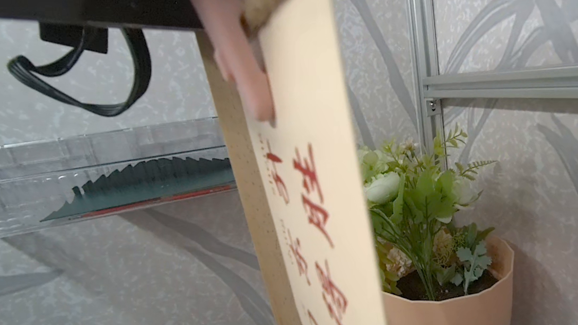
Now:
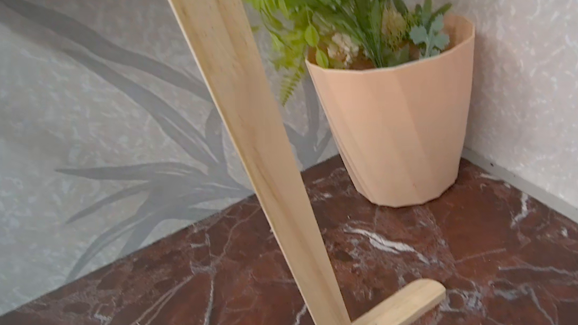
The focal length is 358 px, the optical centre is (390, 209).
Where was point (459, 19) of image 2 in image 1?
[500, 242]
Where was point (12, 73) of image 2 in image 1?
[145, 264]
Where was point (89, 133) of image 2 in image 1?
[185, 308]
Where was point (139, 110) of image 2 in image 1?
[227, 290]
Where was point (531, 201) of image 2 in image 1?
out of view
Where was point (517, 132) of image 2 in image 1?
out of view
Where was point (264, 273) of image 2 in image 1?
out of view
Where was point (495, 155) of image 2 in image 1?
out of view
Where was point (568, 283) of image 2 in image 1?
out of view
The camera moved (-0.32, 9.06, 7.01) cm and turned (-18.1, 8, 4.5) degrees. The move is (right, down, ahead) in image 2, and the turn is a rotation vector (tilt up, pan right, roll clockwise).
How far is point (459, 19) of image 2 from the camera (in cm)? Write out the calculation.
Match in image 1: (500, 242)
Lens distortion: small, but non-square pixels can throw off triangulation
Estimated depth ≈ 43.7 cm
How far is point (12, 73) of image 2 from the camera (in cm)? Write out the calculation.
Match in image 1: (145, 264)
Lens distortion: small, but non-square pixels can throw off triangulation
Estimated depth ≈ 40.1 cm
